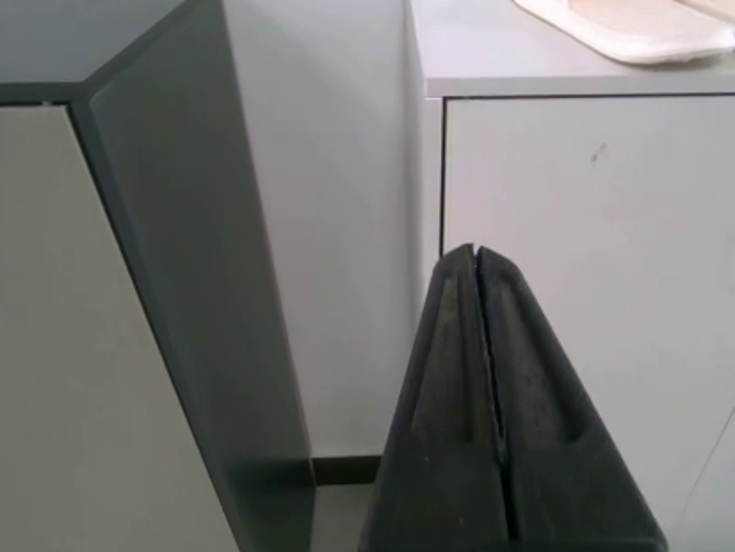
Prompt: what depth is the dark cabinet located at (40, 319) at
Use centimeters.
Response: 37.1 centimeters.

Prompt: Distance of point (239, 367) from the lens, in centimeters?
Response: 53.8 centimeters.

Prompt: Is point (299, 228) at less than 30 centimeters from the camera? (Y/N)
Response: N.

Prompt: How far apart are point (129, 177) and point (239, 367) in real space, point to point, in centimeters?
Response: 24.0 centimeters.

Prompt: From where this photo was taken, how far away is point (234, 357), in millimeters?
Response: 521 millimeters.

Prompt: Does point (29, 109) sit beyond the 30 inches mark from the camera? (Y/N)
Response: N.

